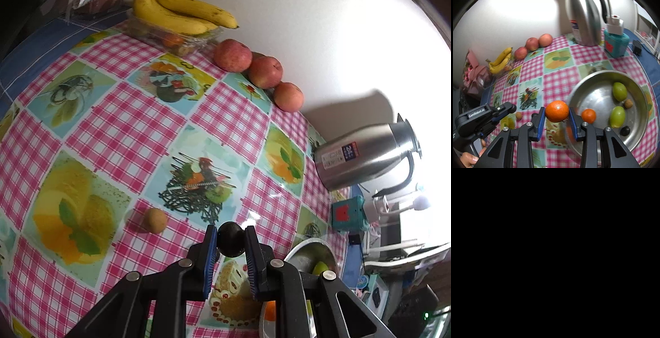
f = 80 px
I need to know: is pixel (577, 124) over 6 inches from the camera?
no

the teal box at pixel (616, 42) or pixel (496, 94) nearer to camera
the teal box at pixel (616, 42)

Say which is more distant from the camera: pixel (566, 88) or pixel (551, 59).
pixel (551, 59)

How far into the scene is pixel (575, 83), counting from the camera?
around 9.1 inches

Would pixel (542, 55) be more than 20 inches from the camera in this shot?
no

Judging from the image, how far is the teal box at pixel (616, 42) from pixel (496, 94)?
around 23.9 inches

